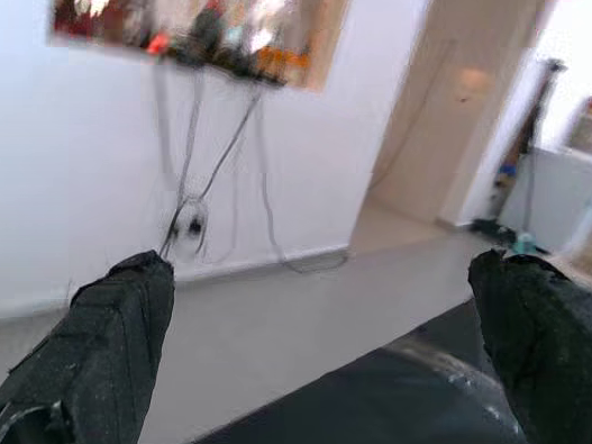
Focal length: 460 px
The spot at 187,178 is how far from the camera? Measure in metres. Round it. 1.45 metres.
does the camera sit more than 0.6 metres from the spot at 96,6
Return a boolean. True
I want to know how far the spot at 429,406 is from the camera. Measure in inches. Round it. 15 inches.
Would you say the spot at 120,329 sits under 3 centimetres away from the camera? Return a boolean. False
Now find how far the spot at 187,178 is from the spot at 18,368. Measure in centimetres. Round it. 143 centimetres.
